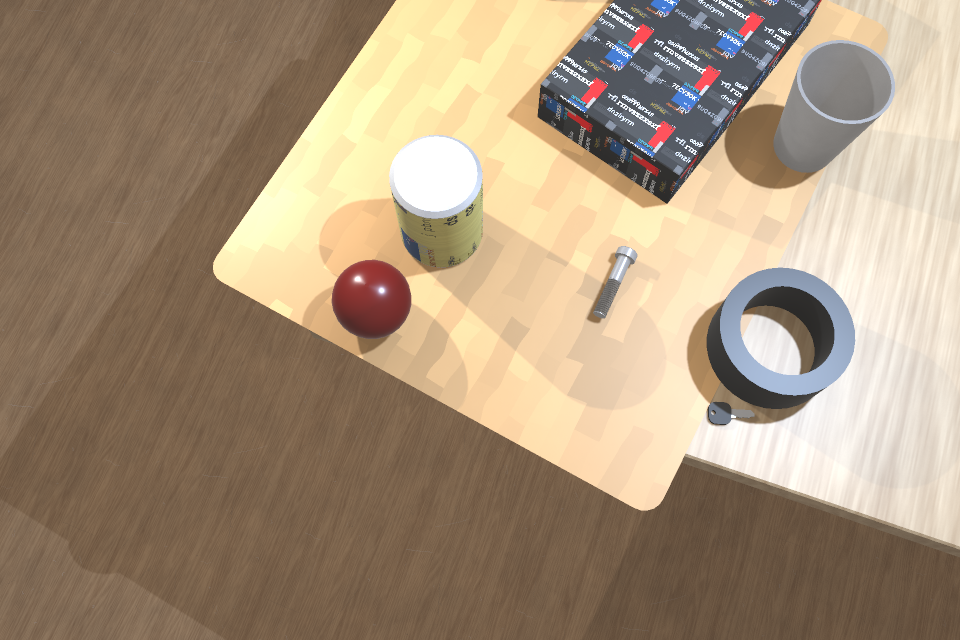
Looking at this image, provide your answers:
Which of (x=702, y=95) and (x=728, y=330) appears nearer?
(x=728, y=330)

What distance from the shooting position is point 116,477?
4.744 feet

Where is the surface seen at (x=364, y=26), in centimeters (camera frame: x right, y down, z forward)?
(-21.7, -55.2, 171.4)

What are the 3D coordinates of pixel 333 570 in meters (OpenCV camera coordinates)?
(-0.224, 0.384, 1.398)

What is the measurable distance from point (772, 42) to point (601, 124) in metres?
0.18

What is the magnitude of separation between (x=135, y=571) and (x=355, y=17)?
1051 mm

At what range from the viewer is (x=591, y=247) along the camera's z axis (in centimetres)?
81.7

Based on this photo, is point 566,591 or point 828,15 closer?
point 828,15

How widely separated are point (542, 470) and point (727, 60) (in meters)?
0.80

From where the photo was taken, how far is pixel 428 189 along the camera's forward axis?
2.343ft

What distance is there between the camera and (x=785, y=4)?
2.725 feet

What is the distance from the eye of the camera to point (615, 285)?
0.79m

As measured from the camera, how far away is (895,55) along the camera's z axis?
2.883ft

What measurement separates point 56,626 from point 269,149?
85.0 centimetres

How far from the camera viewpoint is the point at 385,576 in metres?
1.39

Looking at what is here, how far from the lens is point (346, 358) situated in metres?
1.51

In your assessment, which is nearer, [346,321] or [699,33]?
[346,321]
